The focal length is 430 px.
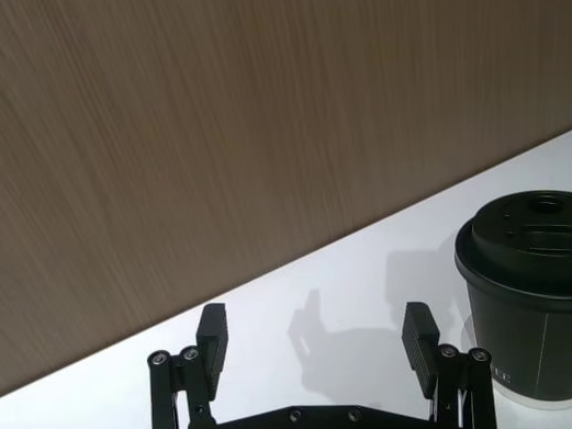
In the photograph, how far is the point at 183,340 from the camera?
35.8 cm

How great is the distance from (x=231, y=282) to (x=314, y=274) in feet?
0.256

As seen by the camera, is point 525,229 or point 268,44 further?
point 268,44

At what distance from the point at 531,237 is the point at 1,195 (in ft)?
1.067

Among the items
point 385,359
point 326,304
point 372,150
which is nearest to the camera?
point 385,359

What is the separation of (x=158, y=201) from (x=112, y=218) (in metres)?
0.036

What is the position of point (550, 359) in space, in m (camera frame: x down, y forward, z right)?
(0.073, 0.209, 0.132)

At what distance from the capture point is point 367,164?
418 millimetres

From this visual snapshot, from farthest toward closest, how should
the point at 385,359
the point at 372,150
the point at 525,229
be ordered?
1. the point at 372,150
2. the point at 385,359
3. the point at 525,229

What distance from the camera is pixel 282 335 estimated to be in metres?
0.332

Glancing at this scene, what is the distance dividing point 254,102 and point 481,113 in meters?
0.262

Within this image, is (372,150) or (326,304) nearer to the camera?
(326,304)

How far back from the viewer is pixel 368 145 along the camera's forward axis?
1.348 feet

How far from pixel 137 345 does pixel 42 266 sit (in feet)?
0.323

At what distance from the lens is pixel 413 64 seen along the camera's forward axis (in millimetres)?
399

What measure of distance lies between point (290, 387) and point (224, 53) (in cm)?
24.5

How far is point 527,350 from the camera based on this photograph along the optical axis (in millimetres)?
212

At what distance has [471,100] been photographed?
446 millimetres

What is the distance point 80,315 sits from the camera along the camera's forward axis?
35.1cm

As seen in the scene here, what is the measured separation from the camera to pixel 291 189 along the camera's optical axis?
1.289ft

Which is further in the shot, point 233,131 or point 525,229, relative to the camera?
point 233,131

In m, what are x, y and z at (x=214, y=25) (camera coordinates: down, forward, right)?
(-0.137, 0.317, -0.052)

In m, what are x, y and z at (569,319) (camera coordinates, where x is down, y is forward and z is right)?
(0.048, 0.190, 0.129)
